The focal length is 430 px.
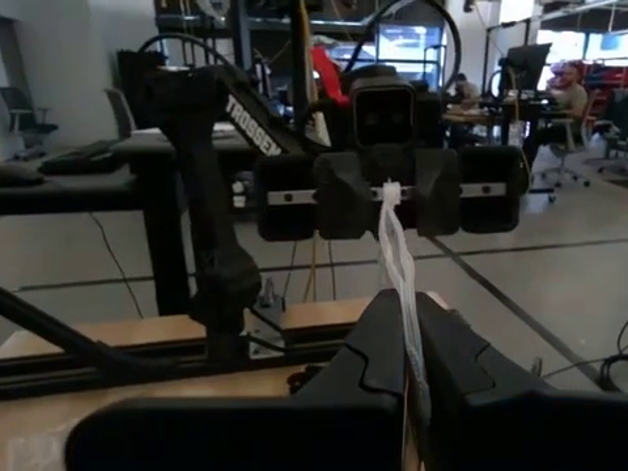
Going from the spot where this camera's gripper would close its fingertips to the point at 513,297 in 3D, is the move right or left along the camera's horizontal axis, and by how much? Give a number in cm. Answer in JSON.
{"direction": "right", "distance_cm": 107.3}

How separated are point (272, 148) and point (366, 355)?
0.397 m

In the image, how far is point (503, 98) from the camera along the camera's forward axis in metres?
3.633

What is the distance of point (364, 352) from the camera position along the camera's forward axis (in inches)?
2.78

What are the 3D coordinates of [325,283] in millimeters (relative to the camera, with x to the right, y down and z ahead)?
(72, 279, 2500)

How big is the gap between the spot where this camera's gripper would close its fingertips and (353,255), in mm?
2780

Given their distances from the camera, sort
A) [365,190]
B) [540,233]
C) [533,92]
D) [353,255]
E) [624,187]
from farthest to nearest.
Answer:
1. [624,187]
2. [533,92]
3. [540,233]
4. [353,255]
5. [365,190]

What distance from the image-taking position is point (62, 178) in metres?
1.003

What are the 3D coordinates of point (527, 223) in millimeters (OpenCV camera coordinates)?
(1764, -103, 3341)

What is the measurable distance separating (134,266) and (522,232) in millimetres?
2776

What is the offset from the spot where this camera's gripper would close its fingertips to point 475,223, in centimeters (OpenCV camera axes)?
(9.9, -2.8, 20.1)

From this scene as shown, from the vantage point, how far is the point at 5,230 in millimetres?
3595

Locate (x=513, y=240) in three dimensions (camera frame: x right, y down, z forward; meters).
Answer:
(1.478, 0.034, 3.014)

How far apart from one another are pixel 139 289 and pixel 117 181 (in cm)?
170.0

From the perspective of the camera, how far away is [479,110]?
13.831 ft

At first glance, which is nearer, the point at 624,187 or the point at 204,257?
the point at 204,257

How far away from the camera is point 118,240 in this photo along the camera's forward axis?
3.307 metres

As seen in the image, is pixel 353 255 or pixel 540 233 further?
pixel 540 233

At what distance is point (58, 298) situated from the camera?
244.3 centimetres

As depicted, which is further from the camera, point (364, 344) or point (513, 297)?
point (513, 297)

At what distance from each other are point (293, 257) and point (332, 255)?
0.273 m

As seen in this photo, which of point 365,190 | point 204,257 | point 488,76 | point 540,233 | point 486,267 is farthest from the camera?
point 488,76

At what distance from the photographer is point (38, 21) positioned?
498.0 cm

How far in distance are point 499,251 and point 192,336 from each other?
2.574 m

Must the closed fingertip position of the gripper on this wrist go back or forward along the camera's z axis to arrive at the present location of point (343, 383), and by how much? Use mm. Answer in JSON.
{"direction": "back", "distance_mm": 46}

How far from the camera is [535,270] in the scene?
2529 millimetres

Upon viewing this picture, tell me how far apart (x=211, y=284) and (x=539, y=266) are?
254.1cm
